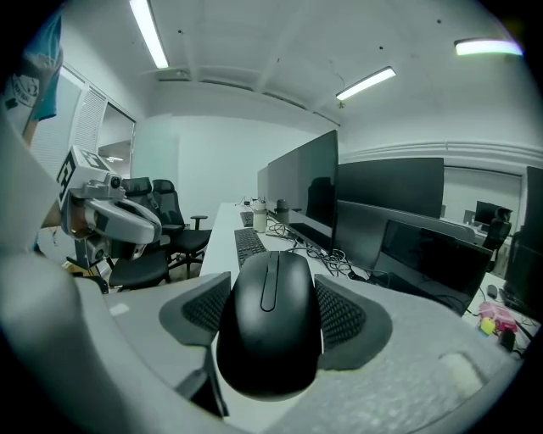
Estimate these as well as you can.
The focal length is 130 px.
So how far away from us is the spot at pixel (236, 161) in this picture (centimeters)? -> Around 241.9 cm.
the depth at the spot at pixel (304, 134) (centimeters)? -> 283.8 cm from the camera.
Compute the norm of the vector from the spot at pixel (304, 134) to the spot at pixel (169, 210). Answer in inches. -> Roughly 125.5 in in a straight line.
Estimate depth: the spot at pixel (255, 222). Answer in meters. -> I'd say 0.807 m.
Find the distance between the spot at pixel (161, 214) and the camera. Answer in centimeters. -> Maybe 118.4 cm.
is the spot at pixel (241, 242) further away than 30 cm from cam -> Yes.
